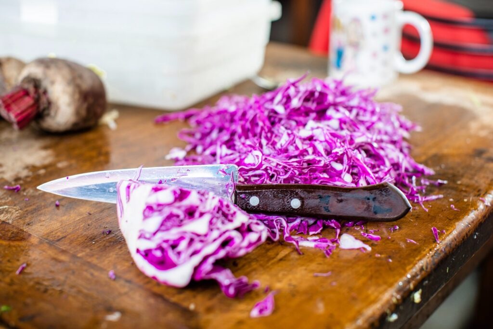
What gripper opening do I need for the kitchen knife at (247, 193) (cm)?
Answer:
Something like 3.3 cm.
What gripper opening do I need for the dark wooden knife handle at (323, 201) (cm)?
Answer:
Something like 2.2 cm.
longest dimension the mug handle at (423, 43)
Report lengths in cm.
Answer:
around 6.7 cm
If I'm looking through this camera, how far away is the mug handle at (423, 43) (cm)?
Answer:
It's 90.6 cm away.
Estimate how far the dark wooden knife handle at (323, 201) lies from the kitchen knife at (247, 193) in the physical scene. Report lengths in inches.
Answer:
Somewhere around 2.1 in.
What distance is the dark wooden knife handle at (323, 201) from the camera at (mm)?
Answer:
Depth: 568 mm.
